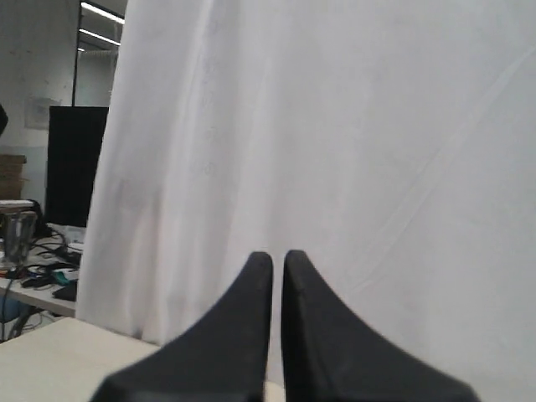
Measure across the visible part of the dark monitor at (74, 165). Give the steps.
True size ≈ 36.7 cm
Edges: (72, 225), (78, 106)
Size in pixels = √((78 - 72)² + (225 - 106)²) = 119 px
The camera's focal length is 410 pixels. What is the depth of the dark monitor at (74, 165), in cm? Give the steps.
Depth = focal length × true size / size in pixels = 410 × 36.7 / 119 = 126.4 cm
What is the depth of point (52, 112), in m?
1.302
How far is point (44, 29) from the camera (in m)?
4.527
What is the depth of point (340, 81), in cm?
75.6
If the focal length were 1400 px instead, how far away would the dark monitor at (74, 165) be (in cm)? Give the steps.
Depth = focal length × true size / size in pixels = 1400 × 36.7 / 119 = 431.8 cm
